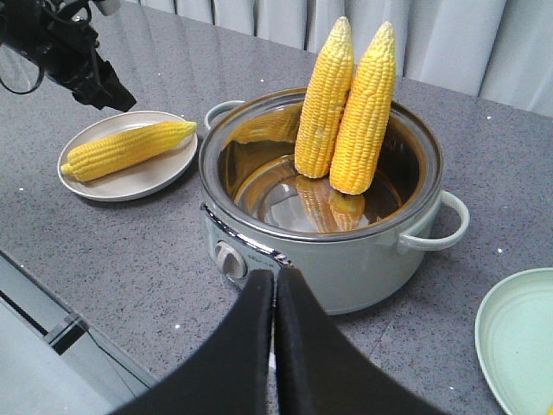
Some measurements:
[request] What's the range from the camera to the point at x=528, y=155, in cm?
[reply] About 60.0 cm from the camera.
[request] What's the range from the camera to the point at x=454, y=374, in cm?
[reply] About 39.1 cm from the camera.
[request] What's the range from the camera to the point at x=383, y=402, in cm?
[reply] About 6.0 cm from the camera.
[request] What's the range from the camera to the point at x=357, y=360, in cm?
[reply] About 7.3 cm from the camera.
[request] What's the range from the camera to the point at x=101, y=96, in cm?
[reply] About 49.2 cm from the camera.
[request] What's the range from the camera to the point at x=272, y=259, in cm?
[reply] About 35.9 cm from the camera.
